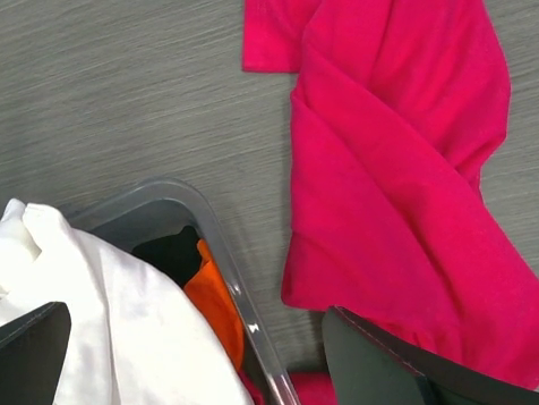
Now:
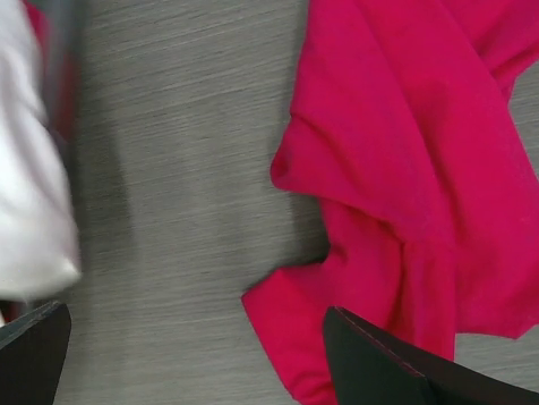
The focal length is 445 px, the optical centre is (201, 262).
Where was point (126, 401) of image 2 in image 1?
out of view
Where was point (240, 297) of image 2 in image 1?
hidden
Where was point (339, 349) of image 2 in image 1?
on the gripper
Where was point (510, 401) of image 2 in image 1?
on the gripper
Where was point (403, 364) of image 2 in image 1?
on the gripper
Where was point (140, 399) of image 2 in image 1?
out of view
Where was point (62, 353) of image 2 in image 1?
on the gripper
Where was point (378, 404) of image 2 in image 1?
on the gripper
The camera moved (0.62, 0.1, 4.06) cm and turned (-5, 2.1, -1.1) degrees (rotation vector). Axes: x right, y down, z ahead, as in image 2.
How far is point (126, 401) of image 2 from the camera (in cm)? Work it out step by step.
In image 1: out of view, so can't triangulate
Estimated depth ≈ 35.9 cm
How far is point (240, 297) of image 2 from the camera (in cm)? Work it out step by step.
In image 1: hidden, so can't triangulate
Estimated depth ≈ 33.2 cm
